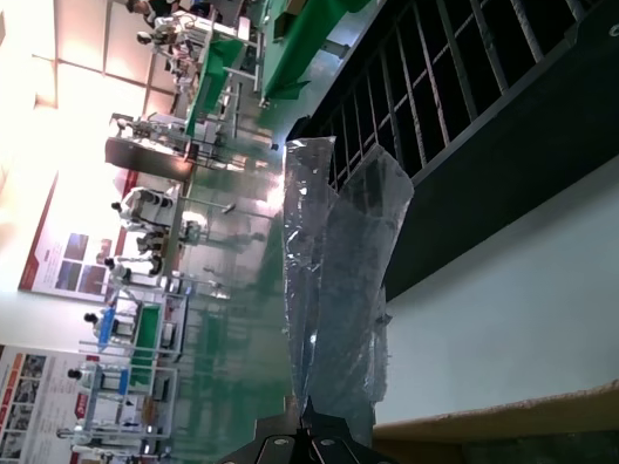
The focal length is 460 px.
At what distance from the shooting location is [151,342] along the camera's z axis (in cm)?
626.9

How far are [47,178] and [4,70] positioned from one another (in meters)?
1.924

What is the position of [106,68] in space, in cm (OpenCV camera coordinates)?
(-353.1, -284.1, 780.0)

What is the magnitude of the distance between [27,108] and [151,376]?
5.309 m

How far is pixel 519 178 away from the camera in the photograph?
0.480m

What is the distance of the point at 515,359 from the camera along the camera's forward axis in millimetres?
504

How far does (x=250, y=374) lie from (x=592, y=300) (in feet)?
12.189

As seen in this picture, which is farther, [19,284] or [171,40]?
[19,284]

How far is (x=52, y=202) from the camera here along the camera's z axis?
25.488ft

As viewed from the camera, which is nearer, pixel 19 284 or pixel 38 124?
pixel 19 284

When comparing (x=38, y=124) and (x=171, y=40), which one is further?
(x=38, y=124)

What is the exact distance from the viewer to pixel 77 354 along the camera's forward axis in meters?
7.042

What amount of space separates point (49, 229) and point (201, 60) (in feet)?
13.998

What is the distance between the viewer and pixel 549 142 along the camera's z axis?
435mm

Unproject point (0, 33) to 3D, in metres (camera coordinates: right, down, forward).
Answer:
(-4.412, -2.844, 6.305)

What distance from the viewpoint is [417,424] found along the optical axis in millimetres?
382

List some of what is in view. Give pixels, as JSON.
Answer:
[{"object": "bag", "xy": [349, 281]}]

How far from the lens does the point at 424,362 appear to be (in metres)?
0.634
